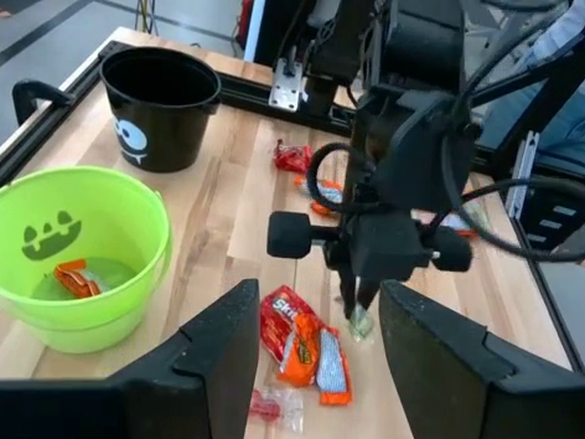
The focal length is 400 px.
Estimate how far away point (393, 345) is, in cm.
9.4
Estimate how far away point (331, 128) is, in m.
0.720
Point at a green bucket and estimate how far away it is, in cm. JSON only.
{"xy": [73, 212], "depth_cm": 39.3}
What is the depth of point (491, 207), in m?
0.691
